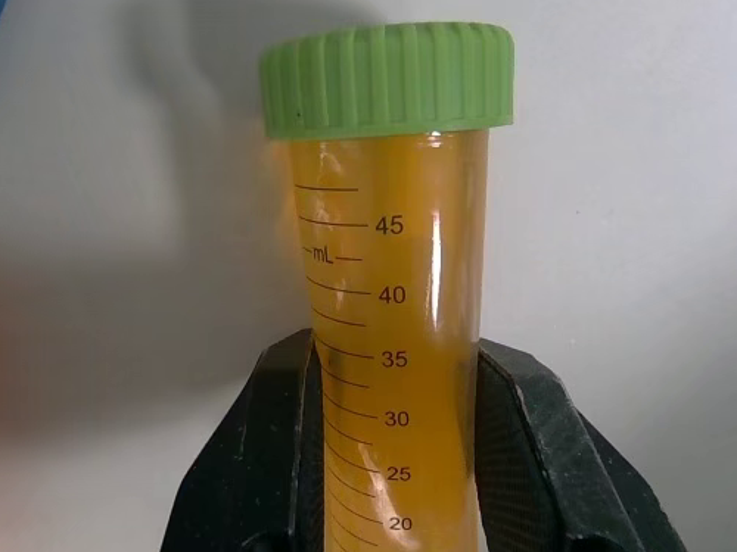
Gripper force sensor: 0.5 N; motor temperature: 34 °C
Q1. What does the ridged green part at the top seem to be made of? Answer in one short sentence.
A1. It seems to be made of plastic.

Q2. Could you tell me how far apart the point at x=448, y=180 and the yellow test tube seen at x=385, y=318 really are, in cm?
A2. Approx. 2.1 centimeters

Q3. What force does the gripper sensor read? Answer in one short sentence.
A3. The gripper force sensor reads 0.5 N.

Q4. is the point at x=124, y=206 more distant from the lens than the point at x=637, y=242
Answer yes or no.
A4. No

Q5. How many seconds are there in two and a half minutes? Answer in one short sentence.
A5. There are 150 seconds in two and a half minutes.

Q6. Quick one: the point at x=448, y=180 nearer the lens than the point at x=55, y=324? Answer yes or no.
A6. Yes

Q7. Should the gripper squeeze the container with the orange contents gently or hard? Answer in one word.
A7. Gently

Q8. Compute the depth of the yellow test tube seen at x=385, y=318 in camera coordinates. Use cm.
A8. Approx. 8.2 centimeters

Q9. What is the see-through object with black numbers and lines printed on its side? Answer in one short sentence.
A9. It is a graduated tube, like a lab centrifuge tube.

